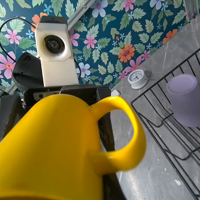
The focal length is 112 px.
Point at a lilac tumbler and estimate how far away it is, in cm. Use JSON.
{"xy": [188, 101], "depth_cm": 25.6}
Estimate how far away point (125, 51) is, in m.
0.663
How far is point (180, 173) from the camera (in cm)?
21.1
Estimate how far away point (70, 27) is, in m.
0.508
